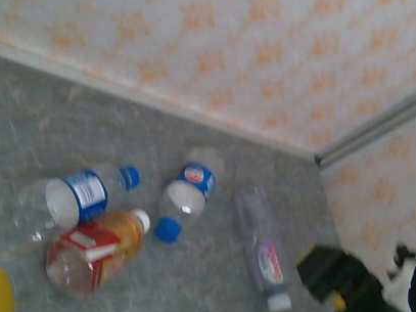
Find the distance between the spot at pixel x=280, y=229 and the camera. About 27.8 inches from the camera.
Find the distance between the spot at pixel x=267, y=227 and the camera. About 24.0 inches from the camera.
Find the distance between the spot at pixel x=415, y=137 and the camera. About 31.3 inches from the camera.
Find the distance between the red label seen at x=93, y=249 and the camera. About 15.6 inches from the camera.
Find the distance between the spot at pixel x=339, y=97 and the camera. About 30.4 inches from the camera.
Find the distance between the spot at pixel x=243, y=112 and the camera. About 30.3 inches from the camera.
